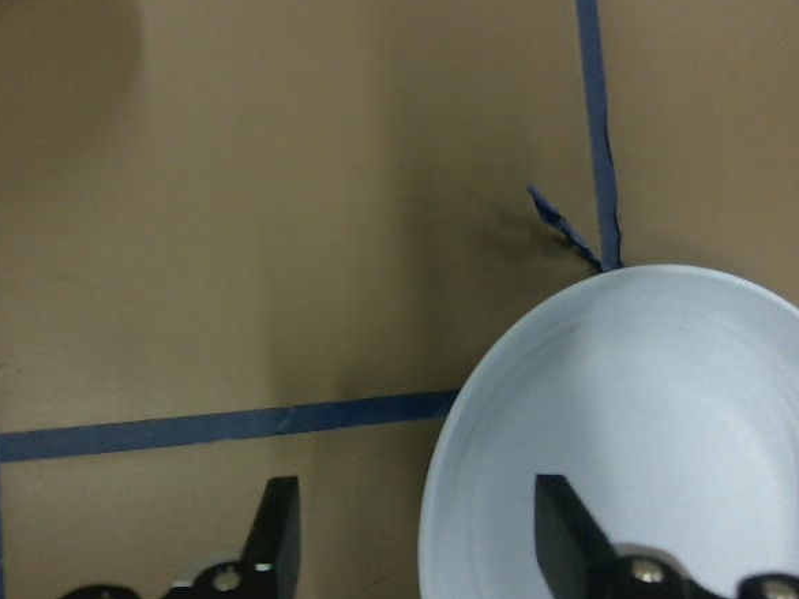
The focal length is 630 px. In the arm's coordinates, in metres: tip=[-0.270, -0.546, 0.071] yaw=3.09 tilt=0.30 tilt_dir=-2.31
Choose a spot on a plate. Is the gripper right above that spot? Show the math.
Plate: at (645, 386)
Where the gripper would land: (361, 459)
Offset right in the image ≈ 0.118 m
Offset up in the image ≈ 0.024 m
Image right, in the arm's axes = (cos(yaw), sin(yaw)) = (cos(3.09), sin(3.09)) = (-0.999, 0.052)
Image up, in the arm's axes = (-sin(yaw), cos(yaw)) = (-0.052, -0.999)
Move = offset right · image right + offset up · image up = 0.118 · (-0.999, 0.052) + 0.024 · (-0.052, -0.999) = (-0.119, -0.018) m
Target = tip + move = (-0.270, -0.546) + (-0.119, -0.018) = (-0.389, -0.564) m
Length of the move = √((-0.119)² + (-0.018)²) = 0.120 m
Lined up (within 0.02 m)? 0.120 ≥ 0.02, so no
